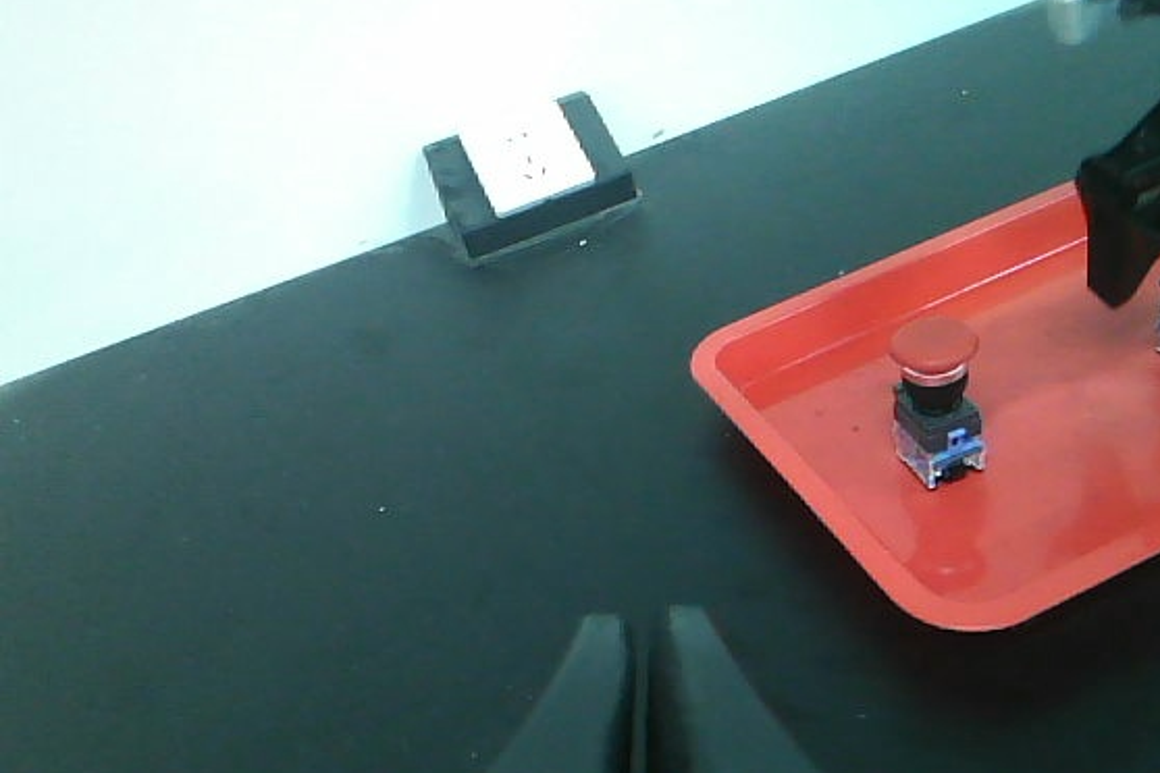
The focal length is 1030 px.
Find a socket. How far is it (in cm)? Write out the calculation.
Pixel: (520, 179)
Endpoints: (444, 205), (614, 145)
Apparent size = √((614 − 444)² + (205 − 145)²) = 180 px
Physical size ≈ 14.5 cm
Depth = focal length × physical size ÷ apparent size = 1030 × 14.5 ÷ 180 = 83.0 cm
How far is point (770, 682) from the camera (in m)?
0.428
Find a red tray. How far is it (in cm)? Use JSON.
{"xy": [1125, 449], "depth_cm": 48.4}
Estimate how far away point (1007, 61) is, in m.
0.883
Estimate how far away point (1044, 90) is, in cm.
82.1
